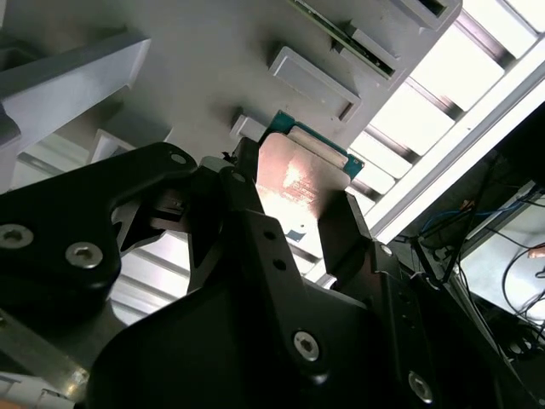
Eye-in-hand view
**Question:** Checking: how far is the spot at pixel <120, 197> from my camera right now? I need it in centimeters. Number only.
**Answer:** 8.2

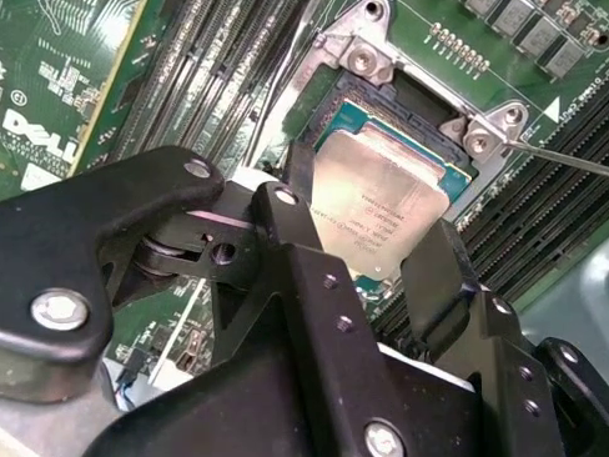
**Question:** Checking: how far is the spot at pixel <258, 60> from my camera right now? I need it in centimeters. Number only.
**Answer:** 15.5

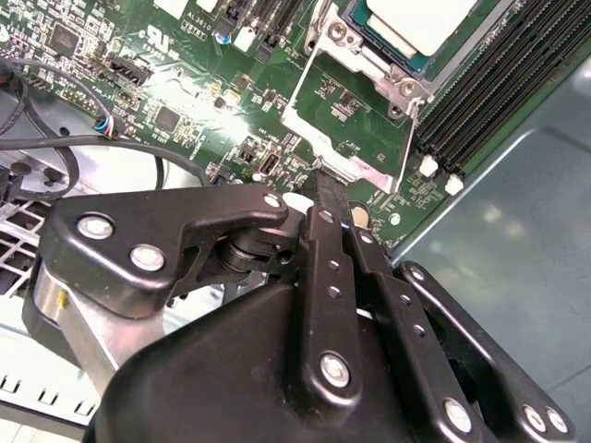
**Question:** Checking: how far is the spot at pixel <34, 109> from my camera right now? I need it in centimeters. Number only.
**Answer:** 20.5

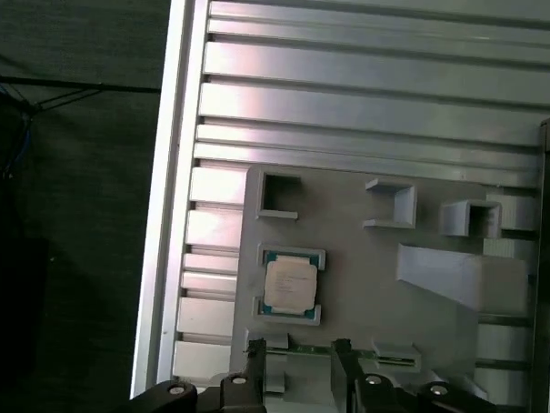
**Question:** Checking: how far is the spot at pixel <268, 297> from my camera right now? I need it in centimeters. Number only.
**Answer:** 30.4

